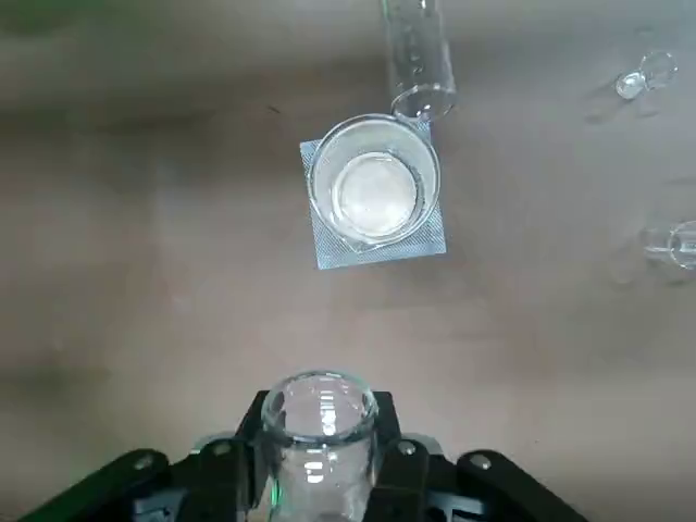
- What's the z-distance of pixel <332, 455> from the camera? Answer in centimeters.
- 12.4 cm
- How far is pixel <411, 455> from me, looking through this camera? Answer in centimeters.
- 10.4 cm
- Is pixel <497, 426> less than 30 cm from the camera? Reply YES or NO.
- NO
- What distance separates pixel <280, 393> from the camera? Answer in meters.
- 0.143 m
